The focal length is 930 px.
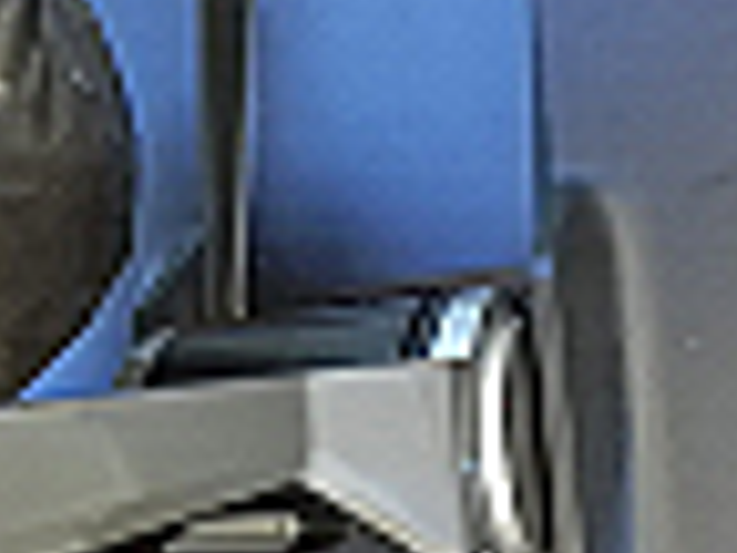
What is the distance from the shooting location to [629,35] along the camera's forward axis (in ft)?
1.380

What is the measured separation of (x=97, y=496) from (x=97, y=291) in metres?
0.163

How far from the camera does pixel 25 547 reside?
0.209 meters

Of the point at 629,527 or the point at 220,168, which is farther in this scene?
the point at 220,168

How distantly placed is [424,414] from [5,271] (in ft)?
0.494

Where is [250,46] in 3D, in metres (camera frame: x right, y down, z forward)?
(-0.064, -0.129, 0.543)

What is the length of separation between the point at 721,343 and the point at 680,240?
0.049 m

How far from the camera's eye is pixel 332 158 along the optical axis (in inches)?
19.82

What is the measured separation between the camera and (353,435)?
0.997ft

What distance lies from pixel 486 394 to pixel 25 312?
167mm

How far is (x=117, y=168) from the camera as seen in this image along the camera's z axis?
0.367 m

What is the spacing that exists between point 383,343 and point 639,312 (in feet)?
0.362

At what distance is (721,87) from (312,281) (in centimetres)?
21.9

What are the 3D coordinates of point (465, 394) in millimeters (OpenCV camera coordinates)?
(35, 42, 324)

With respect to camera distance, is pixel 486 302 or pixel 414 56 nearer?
pixel 486 302

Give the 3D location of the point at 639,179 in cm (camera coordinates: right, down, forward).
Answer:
(11.6, -4.1, 38.7)

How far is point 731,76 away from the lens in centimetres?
39.6

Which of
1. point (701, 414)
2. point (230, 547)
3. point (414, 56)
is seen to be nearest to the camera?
point (230, 547)

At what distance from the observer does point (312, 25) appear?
1.733 feet

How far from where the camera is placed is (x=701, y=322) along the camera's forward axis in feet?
1.231

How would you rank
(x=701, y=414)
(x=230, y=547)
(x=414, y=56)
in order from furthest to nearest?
(x=414, y=56)
(x=701, y=414)
(x=230, y=547)

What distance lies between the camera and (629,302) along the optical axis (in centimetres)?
37.4
